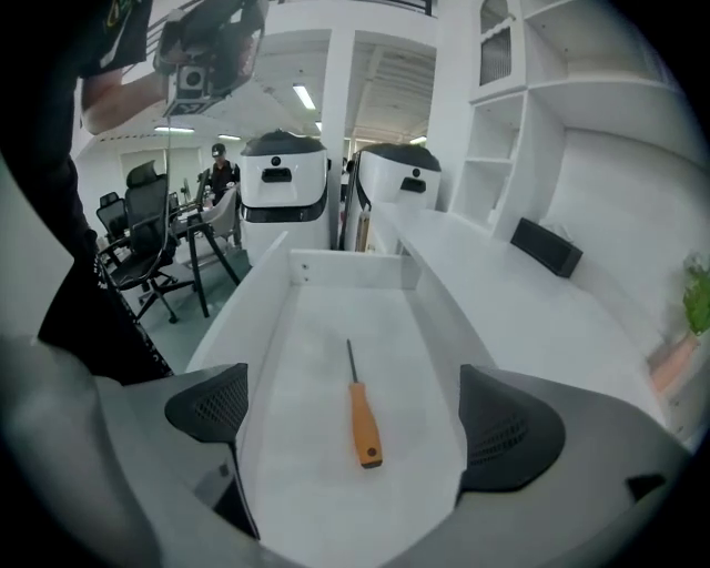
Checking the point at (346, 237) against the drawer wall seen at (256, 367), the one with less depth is the drawer wall seen at (256, 367).
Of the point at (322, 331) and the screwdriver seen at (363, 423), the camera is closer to the screwdriver seen at (363, 423).
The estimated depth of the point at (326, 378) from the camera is twenty centimetres.
